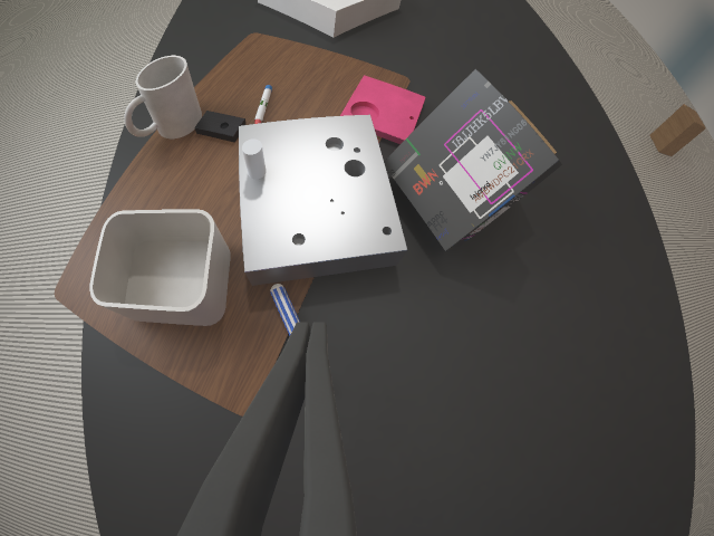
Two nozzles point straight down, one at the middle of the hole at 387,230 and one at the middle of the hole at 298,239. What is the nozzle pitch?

about 8.8 cm

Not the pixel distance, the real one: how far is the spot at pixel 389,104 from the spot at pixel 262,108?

about 17.7 cm

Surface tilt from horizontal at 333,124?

about 0 degrees

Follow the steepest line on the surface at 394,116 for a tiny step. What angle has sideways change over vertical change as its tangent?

about 90 degrees

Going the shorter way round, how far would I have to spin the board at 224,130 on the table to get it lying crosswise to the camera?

about 16 degrees

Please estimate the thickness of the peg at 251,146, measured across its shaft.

about 2.0 cm

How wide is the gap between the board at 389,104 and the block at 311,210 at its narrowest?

about 1.1 cm

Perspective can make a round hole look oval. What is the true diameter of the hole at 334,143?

about 2.1 cm

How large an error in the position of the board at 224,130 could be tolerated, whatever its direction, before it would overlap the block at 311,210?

about 1.8 cm

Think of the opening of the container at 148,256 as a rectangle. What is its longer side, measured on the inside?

about 11.8 cm

